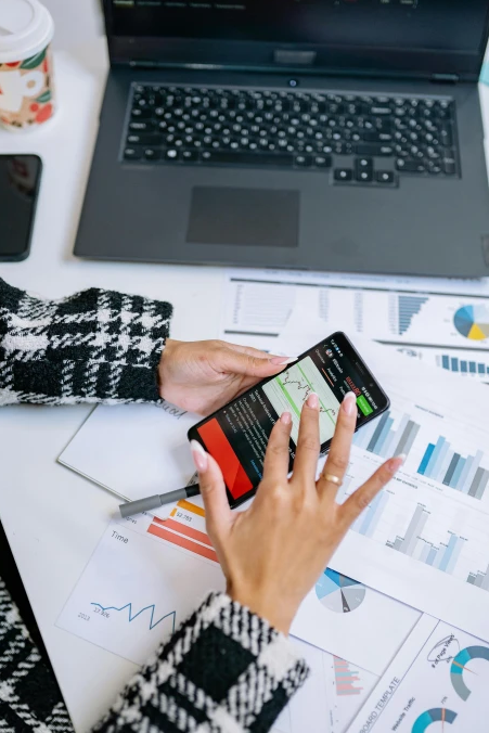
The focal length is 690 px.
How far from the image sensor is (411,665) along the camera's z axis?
23.6 inches

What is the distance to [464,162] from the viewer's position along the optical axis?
832 millimetres

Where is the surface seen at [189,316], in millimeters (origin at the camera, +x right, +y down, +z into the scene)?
(-63, -57, 779)

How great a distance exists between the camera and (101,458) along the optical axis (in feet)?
2.26

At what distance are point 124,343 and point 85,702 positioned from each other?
1.13 ft

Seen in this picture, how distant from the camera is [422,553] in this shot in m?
0.64

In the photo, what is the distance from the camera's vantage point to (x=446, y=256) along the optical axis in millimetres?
780

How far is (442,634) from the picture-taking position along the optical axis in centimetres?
61

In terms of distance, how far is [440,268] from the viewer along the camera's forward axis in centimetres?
77

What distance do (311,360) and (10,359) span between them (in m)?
0.31

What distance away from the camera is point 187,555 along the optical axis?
64 cm

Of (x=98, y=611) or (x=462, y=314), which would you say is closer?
(x=98, y=611)

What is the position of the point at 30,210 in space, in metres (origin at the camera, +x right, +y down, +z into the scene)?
(-0.25, -0.19, 0.83)

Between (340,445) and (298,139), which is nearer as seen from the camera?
(340,445)

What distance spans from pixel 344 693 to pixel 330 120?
645 millimetres

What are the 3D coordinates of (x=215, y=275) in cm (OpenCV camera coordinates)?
(-3, -11, 80)

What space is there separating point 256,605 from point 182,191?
489 mm

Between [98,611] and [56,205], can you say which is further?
[56,205]

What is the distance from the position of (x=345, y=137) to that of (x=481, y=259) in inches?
8.9

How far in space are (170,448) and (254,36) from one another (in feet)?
1.73

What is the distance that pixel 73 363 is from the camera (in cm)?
71
